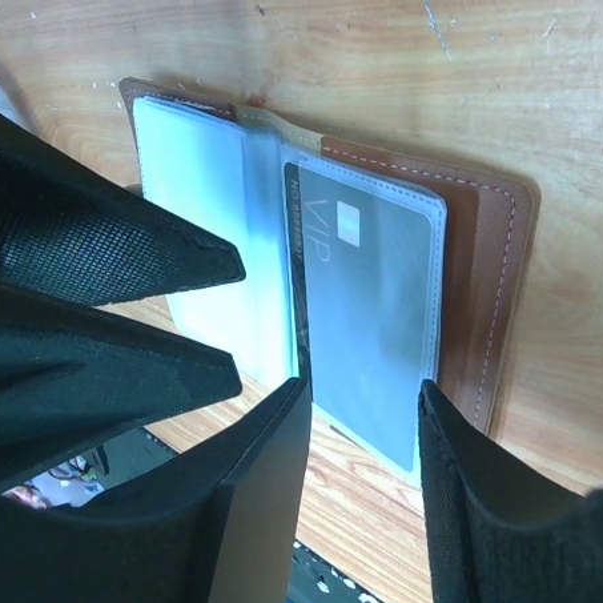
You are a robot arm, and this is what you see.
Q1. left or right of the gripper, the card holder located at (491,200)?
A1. Right

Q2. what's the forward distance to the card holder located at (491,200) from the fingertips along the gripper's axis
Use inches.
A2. 0.9 inches

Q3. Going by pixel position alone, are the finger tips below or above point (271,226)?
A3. Below

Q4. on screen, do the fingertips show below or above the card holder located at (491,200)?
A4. Below

